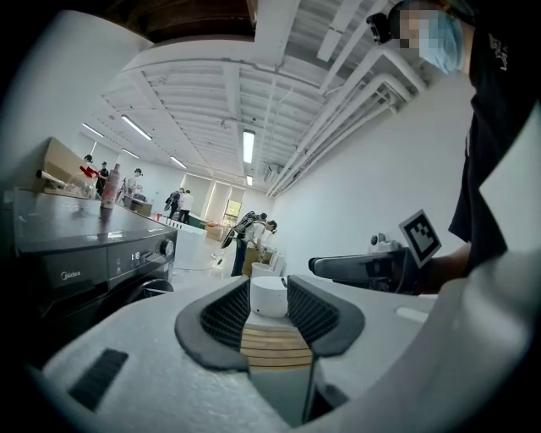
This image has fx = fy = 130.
[request] Does the distant toilet near (270,298) fall at a range of less than 7.1 feet from the camera? (yes/no)
[reply] Yes
[request] What's the depth to the spot at (372,281)?
[reply] 0.4 feet
[request] For my depth test, please say which of the spot at (336,241) and the spot at (242,249) is the farther object.
[reply] The spot at (242,249)
[request] The spot at (215,210): how much farther than the spot at (309,156)?
[reply] 8.2 feet
[request] Guess how far the spot at (270,123) is from the lens.
[reply] 6.3 feet
[request] how far is it the distant toilet near (270,298) to the spot at (242,249)
[reply] 3.3 feet
[request] What depth does the camera see the spot at (195,111) at?
[reply] 6.0 feet
